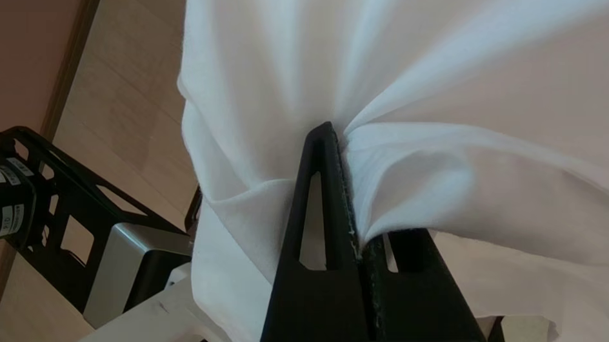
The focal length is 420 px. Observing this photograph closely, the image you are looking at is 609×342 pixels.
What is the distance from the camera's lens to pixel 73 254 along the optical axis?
491 millimetres

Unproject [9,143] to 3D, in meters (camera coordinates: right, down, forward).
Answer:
(-0.355, -0.034, 0.510)

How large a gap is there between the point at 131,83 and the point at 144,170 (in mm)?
252

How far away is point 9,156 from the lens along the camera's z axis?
504 millimetres

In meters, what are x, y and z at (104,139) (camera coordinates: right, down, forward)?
(-0.617, -0.099, 1.307)

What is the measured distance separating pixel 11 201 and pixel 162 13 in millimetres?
742

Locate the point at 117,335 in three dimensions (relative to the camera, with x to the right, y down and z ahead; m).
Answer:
(-0.148, 0.130, 0.336)

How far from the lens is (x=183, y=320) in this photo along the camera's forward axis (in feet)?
1.190

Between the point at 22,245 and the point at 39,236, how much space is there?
1.13 inches

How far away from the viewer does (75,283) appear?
19.04 inches

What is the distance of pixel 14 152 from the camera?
50.9 cm

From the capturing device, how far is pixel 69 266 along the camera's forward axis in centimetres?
48.8

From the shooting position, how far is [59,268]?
1.627 feet

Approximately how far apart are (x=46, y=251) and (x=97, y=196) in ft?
0.360

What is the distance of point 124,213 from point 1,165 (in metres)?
0.168

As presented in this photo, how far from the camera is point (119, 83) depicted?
1214mm

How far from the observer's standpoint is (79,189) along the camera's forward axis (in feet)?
1.556
